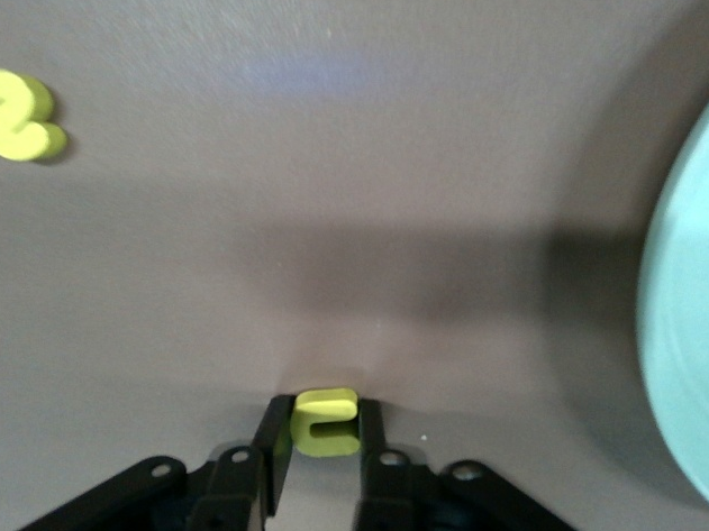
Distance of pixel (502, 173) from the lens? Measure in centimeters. Looks like 13.0 cm.
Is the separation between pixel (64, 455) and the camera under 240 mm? yes
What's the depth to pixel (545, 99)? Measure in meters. Its depth is about 0.123 m.
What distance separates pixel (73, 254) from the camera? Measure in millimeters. Roughly 146 mm.
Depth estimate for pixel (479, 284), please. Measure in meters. Looks like 0.140 m.
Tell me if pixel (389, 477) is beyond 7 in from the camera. no
